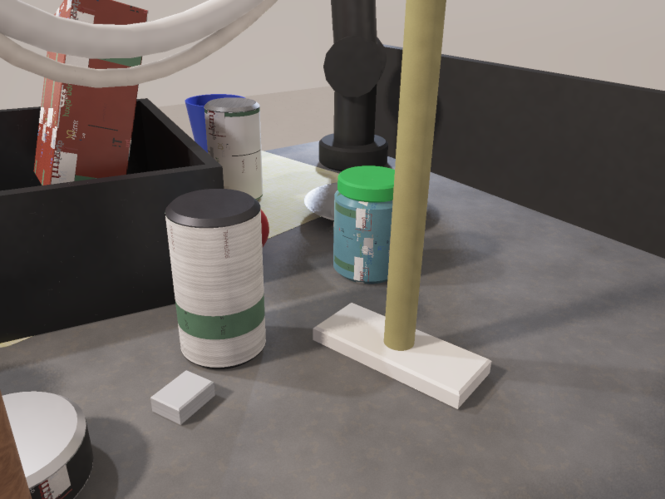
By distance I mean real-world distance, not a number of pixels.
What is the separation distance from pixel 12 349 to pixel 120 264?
0.103 meters

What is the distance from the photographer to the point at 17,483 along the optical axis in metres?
0.206

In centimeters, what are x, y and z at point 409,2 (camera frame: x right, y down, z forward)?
(4.5, -14.3, 34.0)

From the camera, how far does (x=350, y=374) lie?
1.432ft

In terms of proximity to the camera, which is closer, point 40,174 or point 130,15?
point 130,15

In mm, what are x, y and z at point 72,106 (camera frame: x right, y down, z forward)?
(-211, -116, 478)

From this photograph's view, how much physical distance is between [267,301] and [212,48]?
1.068 feet

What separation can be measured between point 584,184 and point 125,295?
56.2 cm

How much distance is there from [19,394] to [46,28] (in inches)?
10.28

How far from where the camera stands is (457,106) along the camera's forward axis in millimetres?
875

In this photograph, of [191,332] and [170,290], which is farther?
[170,290]

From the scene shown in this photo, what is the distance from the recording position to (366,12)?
0.789 metres

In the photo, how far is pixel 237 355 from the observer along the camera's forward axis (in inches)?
17.08

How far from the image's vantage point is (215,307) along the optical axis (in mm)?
411

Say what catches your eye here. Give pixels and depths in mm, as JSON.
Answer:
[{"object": "jar", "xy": [363, 224], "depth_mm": 528}, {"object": "block", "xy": [183, 397], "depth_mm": 390}, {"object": "can", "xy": [218, 276], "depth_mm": 401}]

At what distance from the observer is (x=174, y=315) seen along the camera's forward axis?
0.505 metres

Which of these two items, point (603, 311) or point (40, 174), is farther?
point (40, 174)

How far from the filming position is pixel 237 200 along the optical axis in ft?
1.371
